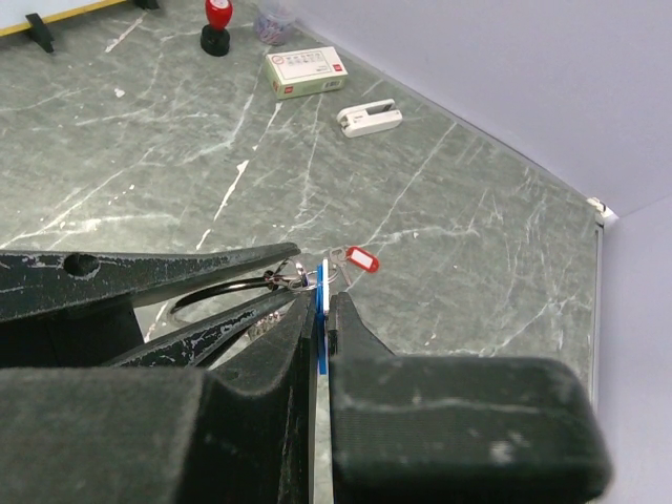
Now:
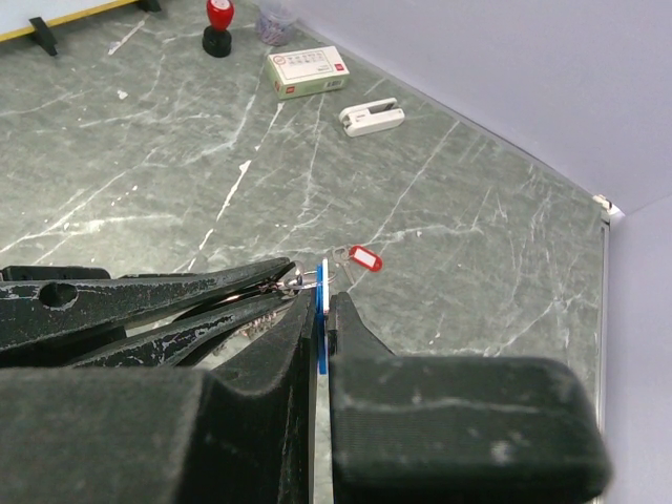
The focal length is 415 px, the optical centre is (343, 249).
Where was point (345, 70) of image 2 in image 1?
[344, 71]
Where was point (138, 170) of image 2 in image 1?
[135, 169]
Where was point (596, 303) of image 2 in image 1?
[590, 305]
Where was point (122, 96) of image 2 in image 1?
[119, 94]
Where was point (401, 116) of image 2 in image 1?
[399, 117]
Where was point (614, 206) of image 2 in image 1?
[608, 208]
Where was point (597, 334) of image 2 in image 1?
[591, 335]
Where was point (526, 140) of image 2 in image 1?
[522, 142]
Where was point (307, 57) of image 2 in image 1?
[305, 57]
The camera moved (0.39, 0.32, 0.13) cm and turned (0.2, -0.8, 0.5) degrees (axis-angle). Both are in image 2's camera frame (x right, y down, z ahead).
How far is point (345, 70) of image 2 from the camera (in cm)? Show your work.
In image 1: (344, 71)
Lens distortion: small
With the camera's turn undone = (344, 71) rotated by (-0.2, 0.8, -0.5) degrees = (348, 73)
Shift in x = 348 - 345 = 3 px, too small to triangulate
Depth ≈ 61.8 cm
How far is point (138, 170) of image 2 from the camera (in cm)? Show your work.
In image 1: (135, 169)
Lens distortion: small
With the camera's turn undone = (135, 169) rotated by (-0.2, 0.8, -0.5) degrees = (142, 173)
Shift in x = 142 - 138 = 4 px, too small to triangulate
Depth ≈ 49.5 cm
